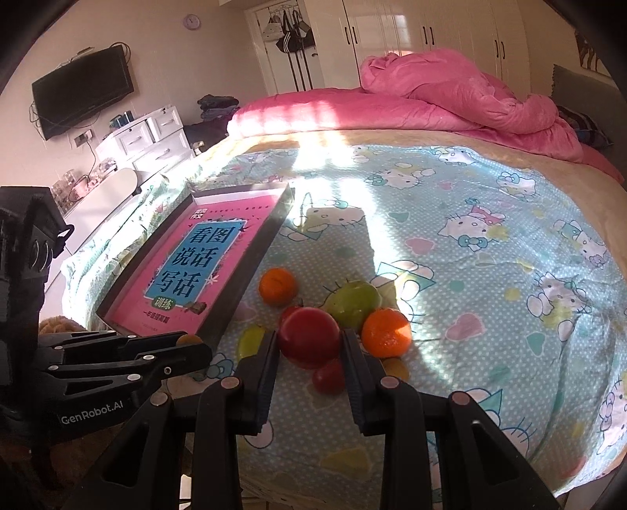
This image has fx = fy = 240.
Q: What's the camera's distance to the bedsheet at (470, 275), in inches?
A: 8.5 inches
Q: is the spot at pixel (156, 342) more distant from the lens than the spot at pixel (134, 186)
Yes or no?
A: no
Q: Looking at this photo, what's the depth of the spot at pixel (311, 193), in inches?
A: 15.4 inches
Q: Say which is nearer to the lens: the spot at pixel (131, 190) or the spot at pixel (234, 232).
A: the spot at pixel (234, 232)
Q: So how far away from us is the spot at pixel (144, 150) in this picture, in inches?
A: 43.1 inches
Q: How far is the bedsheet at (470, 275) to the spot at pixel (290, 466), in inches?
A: 9.8 inches
